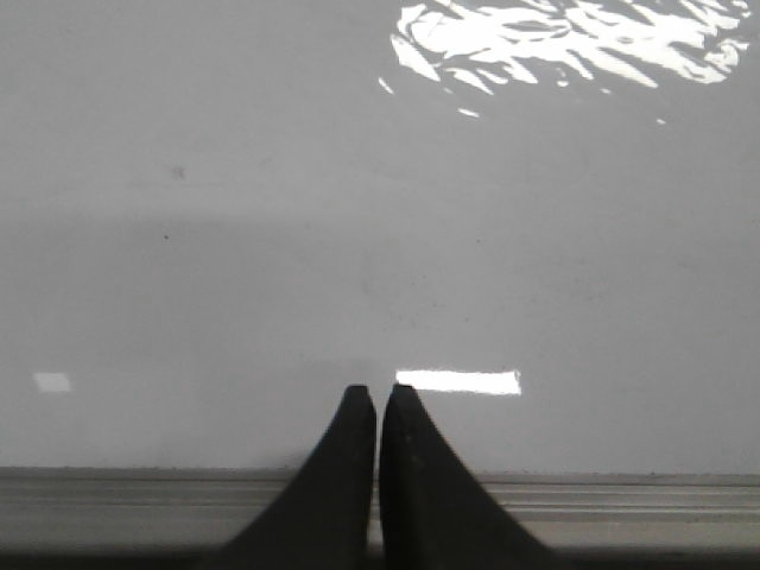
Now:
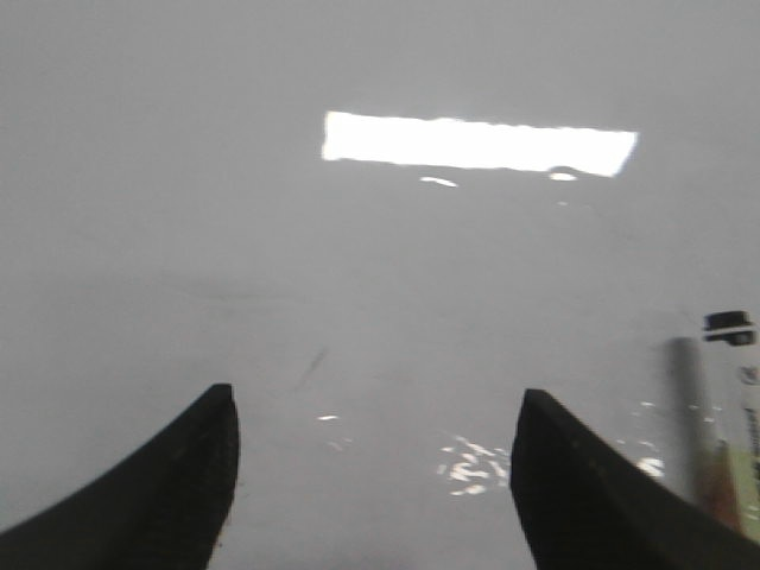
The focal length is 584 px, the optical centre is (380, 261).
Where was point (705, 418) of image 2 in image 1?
out of view
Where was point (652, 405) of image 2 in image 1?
out of view
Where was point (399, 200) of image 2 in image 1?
out of view
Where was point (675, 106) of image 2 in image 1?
out of view
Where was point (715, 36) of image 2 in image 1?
out of view
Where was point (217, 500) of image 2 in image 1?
on the gripper
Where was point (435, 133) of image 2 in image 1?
out of view
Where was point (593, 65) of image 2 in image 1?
out of view
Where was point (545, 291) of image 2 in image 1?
out of view
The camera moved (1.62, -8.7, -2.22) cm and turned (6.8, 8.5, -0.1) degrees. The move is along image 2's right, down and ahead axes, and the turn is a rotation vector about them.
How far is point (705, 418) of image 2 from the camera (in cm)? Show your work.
Match in image 1: out of view, so can't triangulate
Depth by eye ~ 20.5 cm
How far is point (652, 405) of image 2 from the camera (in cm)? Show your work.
Match in image 1: out of view, so can't triangulate
Depth by eye ~ 20.3 cm
